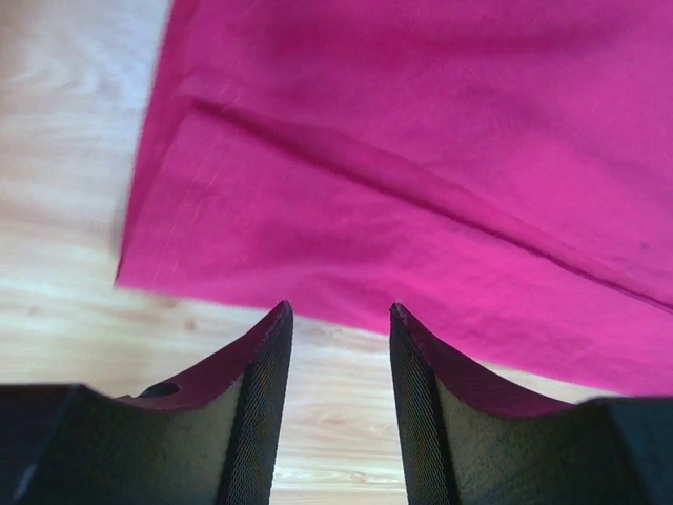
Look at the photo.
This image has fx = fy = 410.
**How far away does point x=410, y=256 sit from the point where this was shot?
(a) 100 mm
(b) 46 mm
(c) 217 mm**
(c) 217 mm

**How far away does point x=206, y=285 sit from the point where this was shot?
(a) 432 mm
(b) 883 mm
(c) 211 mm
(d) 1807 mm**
(c) 211 mm

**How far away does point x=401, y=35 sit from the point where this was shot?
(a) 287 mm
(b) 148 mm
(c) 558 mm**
(b) 148 mm

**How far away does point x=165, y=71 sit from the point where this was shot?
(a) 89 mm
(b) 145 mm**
(b) 145 mm

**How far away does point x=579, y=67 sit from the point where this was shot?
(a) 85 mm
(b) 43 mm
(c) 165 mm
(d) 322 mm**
(c) 165 mm

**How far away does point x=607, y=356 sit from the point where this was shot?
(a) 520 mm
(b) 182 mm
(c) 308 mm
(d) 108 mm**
(c) 308 mm

